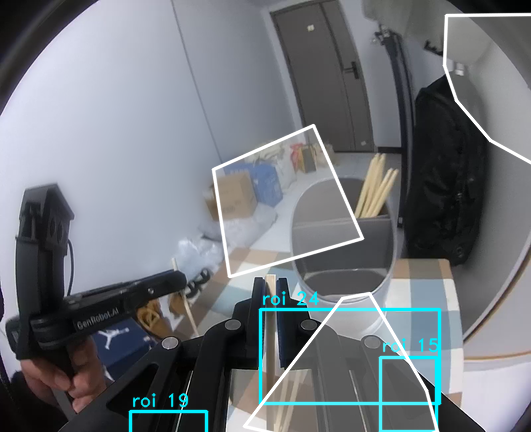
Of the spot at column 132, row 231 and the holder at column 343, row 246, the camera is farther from the spot at column 132, row 231.
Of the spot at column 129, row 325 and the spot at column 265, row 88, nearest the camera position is the spot at column 129, row 325.
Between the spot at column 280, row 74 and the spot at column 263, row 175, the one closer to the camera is the spot at column 263, row 175.
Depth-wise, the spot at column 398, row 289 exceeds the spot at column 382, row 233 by 2.8 inches.
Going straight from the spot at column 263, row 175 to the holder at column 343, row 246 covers 46.1 inches.
